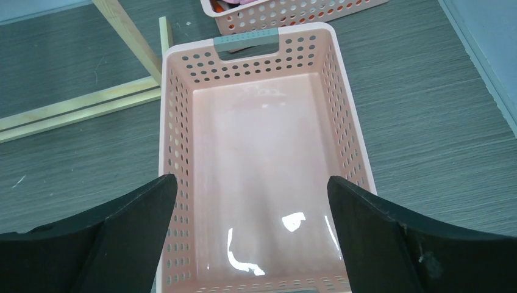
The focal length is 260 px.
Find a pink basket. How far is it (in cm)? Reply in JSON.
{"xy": [261, 134], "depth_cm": 36.2}
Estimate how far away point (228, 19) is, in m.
0.35
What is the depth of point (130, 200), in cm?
10.3
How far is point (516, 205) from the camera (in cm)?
29.9
